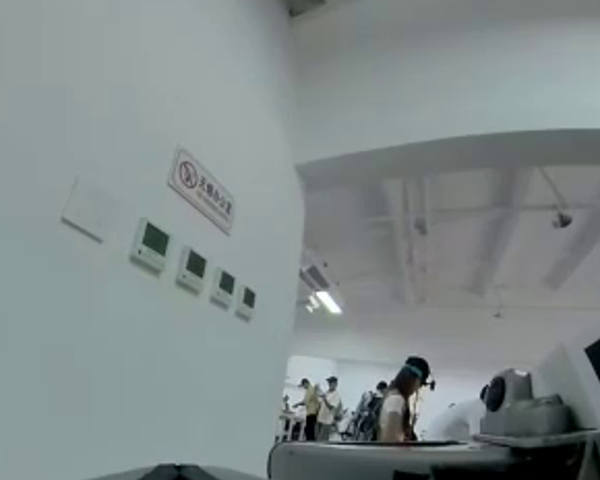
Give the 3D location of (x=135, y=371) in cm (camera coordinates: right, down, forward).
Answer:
(-29.3, 24.0, 48.4)

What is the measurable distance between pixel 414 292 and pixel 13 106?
224.63 inches

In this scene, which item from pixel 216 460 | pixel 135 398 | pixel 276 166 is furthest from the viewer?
pixel 276 166

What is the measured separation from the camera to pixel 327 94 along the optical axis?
1556 mm

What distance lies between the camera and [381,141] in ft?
4.364

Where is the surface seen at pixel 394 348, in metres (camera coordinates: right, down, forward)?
(1.676, 1.762, 5.390)

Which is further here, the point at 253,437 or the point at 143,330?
the point at 253,437

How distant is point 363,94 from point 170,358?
138.4 centimetres

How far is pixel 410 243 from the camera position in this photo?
4.260m

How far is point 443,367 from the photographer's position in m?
5.243

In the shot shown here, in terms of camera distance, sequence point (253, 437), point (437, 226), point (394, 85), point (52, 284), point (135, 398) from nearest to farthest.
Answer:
point (52, 284)
point (135, 398)
point (253, 437)
point (394, 85)
point (437, 226)

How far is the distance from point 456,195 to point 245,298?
3.144 metres

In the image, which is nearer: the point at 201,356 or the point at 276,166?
the point at 201,356

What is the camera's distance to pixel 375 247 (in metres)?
4.481

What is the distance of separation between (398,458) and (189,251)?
64.3 cm

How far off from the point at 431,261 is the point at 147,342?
4.583 meters

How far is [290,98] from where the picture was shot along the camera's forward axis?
1509mm

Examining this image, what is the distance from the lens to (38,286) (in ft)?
1.099

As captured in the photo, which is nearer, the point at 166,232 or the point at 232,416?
the point at 166,232

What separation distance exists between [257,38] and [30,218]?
125.8 centimetres

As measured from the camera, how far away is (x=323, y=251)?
470.9 cm

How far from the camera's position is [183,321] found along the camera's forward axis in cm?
63.0

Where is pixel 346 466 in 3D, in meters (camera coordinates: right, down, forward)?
(0.024, 0.084, 0.106)
